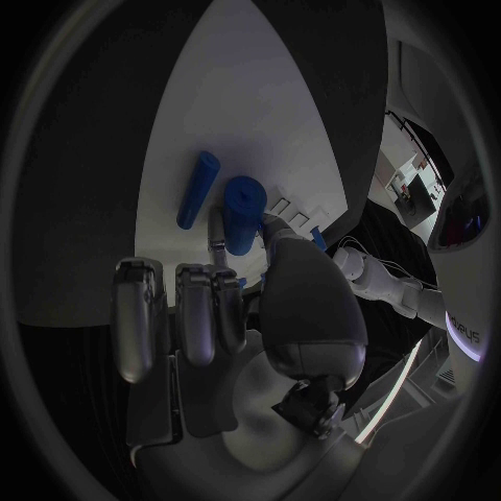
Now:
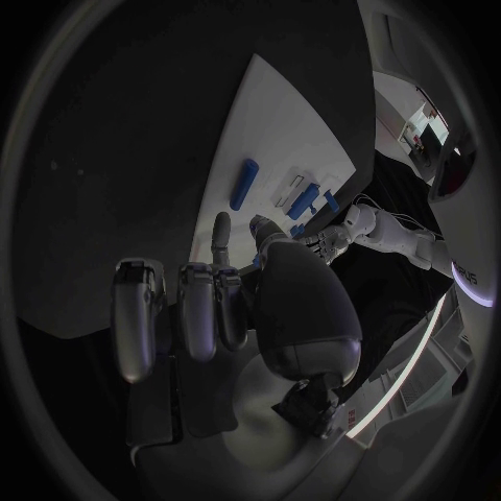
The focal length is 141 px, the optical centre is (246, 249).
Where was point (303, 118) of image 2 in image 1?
[299, 114]
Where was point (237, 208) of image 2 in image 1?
[188, 226]
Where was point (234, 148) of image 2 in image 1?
[184, 129]
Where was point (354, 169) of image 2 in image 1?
[346, 207]
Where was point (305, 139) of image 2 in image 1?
[298, 148]
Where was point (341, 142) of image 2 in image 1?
[340, 170]
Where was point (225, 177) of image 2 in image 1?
[172, 177]
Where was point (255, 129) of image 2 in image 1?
[221, 105]
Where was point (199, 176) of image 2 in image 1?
[133, 168]
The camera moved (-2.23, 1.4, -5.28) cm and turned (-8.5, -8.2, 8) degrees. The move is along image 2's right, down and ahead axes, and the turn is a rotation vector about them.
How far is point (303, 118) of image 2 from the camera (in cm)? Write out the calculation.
In image 1: (299, 114)
Lens distortion: too large to triangulate
Depth by eye ≈ 11.5 cm
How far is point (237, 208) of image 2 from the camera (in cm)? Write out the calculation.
In image 1: (188, 226)
Lens distortion: too large to triangulate
Depth by eye ≈ 15.8 cm
